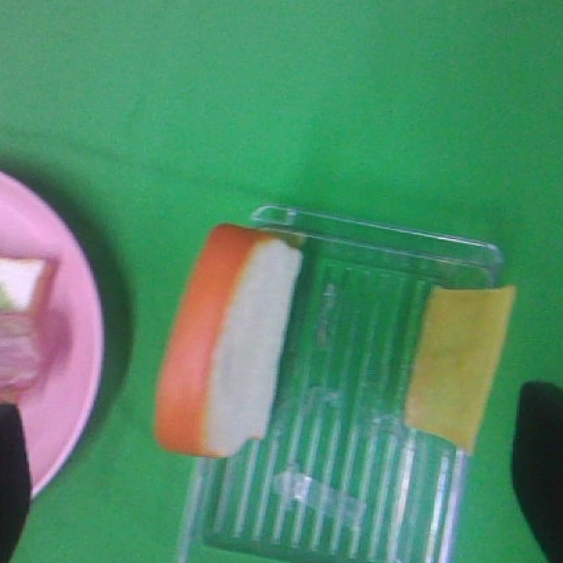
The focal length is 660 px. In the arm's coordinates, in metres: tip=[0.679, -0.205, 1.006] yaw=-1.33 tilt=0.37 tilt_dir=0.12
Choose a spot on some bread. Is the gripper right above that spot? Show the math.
Bread: pixel (233, 338)
Going straight down, the gripper lands at: (233, 347)
Offset right in the image ≈ 0.000 m
Offset up in the image ≈ 0.002 m
Image right, in the arm's axes = (cos(yaw), sin(yaw)) = (cos(-1.33), sin(-1.33)) = (0.238, -0.971)
Image up, in the arm's axes = (-sin(yaw), cos(yaw)) = (0.971, 0.238)
Move = offset right * image right + offset up * image up = 0.000 * (0.238, -0.971) + 0.002 * (0.971, 0.238) = (0.002, 0.000) m
Target = tip + move = (0.679, -0.205) + (0.002, 0.000) = (0.681, -0.205) m
Length of the move = sqrt(0.002^2 + 0.000^2) = 0.002 m
Lined up (within 0.02 m)? 0.002 < 0.02, so yes
